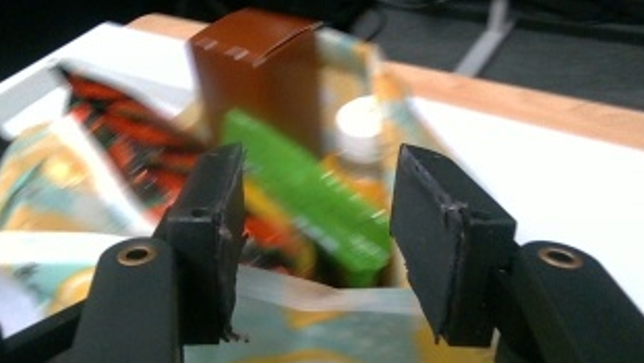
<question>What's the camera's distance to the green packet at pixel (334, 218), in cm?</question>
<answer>20.0cm.</answer>
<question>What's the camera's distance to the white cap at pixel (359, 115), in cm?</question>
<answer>21.2cm.</answer>
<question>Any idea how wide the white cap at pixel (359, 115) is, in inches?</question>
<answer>0.8in.</answer>
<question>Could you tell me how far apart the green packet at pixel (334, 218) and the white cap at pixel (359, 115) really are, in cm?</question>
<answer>5.0cm.</answer>
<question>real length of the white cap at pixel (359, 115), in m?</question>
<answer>0.032m.</answer>
